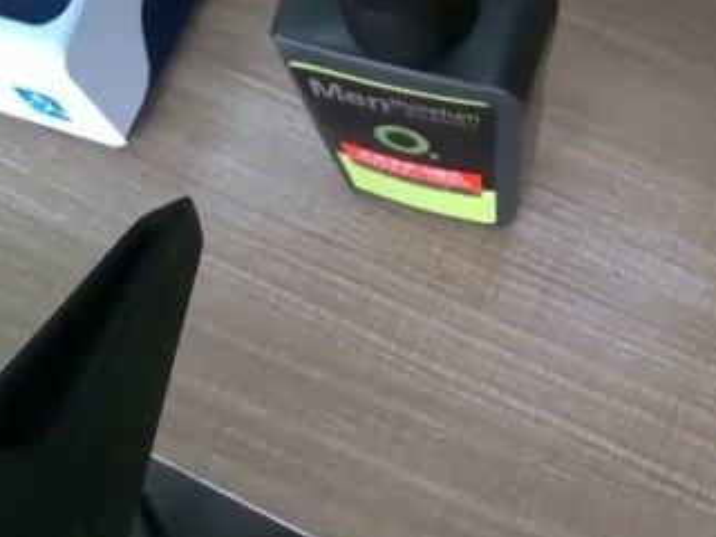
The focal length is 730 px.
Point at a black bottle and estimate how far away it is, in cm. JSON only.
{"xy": [415, 21], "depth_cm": 15.2}
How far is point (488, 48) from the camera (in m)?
0.167
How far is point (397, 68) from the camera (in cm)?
16.8
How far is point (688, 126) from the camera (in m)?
0.272
